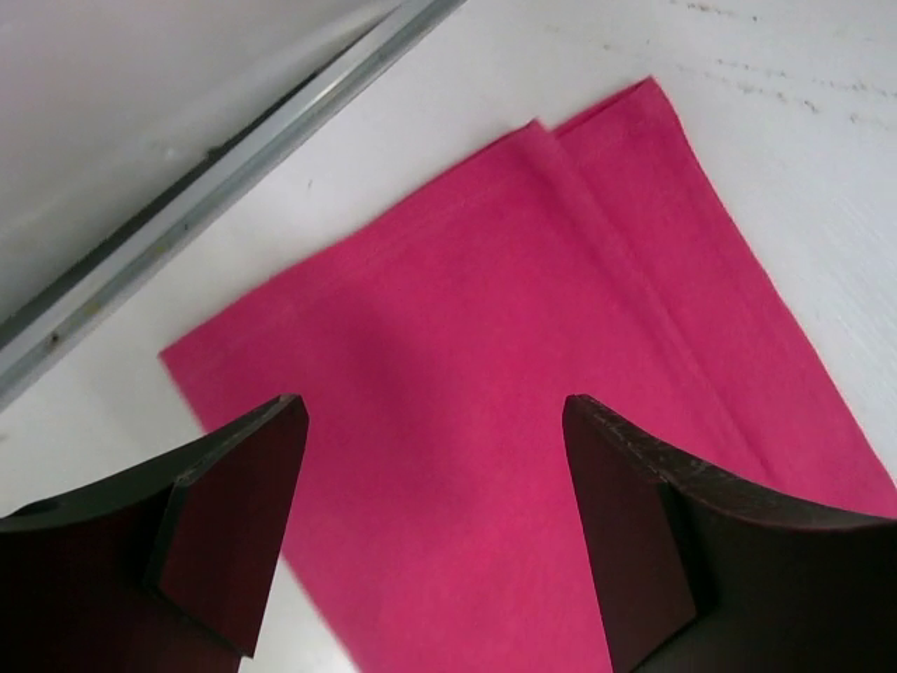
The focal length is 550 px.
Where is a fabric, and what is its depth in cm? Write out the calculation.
Position in the image: (575, 260)
Endpoints: (293, 565), (769, 284)
Span in the image = sqrt((769 - 293)^2 + (565 - 284)^2) = 553 px
Real span ≈ 25.2 cm
Distance from the camera = focal length * real span / span in the image = 550 * 25.2 / 553 = 25.1 cm
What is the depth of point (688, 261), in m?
0.249
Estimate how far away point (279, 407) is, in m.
0.132
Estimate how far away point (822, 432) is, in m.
0.245
